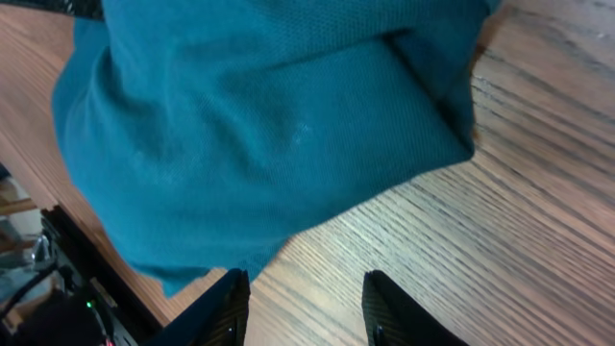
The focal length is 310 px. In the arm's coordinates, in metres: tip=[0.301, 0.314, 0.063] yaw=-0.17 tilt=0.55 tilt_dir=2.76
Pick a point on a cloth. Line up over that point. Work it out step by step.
Cloth: pixel (251, 111)
Spot straight below the gripper: (380, 203)
Error right in the picture ≈ -0.034 m
Error up in the picture ≈ 0.049 m
Picture right, in the arm's axes = (cos(yaw), sin(yaw)) = (cos(-0.17), sin(-0.17)) = (0.986, -0.169)
Picture up, in the arm's axes = (-sin(yaw), cos(yaw)) = (0.169, 0.986)
Move = error right · picture right + error up · picture up = -0.034 · (0.986, -0.169) + 0.049 · (0.169, 0.986) = (-0.025, 0.054) m
Goal = tip + move = (0.301, 0.314) + (-0.025, 0.054) = (0.276, 0.368) m
Distance to move = √((-0.025)² + 0.054²) = 0.060 m
Lined up before the move (within 0.02 m)? 0.060 ≥ 0.02, so no
